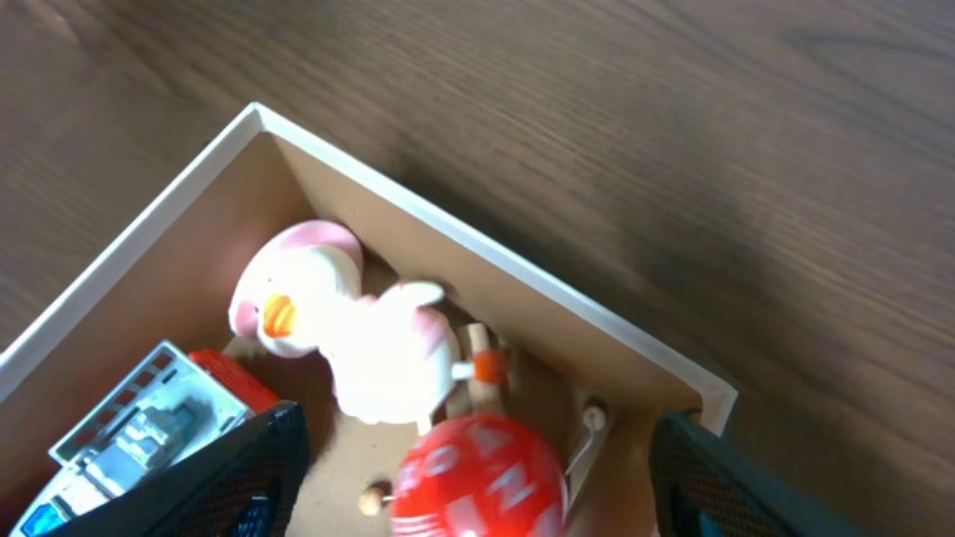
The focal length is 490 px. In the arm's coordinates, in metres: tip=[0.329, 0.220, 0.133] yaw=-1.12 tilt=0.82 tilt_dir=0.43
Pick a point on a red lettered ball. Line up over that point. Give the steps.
Red lettered ball: pixel (479, 485)
Where the gripper would land: (468, 452)
Error right in the picture ~ 0.003 m
Error up in the picture ~ -0.009 m
Picture right, in the arm's axes = (cos(yaw), sin(yaw)) = (cos(-1.12), sin(-1.12)) = (0.436, -0.900)
Picture up, in the arm's axes = (-sin(yaw), cos(yaw)) = (0.900, 0.436)
Move = error right * picture right + error up * picture up = 0.003 * (0.436, -0.900) + (-0.009) * (0.900, 0.436) = (-0.007, -0.007) m
Target = tip + move = (0.329, 0.220) + (-0.007, -0.007) = (0.322, 0.213) m
Length of the move = sqrt((-0.007)**2 + (-0.007)**2) = 0.010 m
Lined up before moving (within 0.02 m)? 0.010 < 0.02, so yes
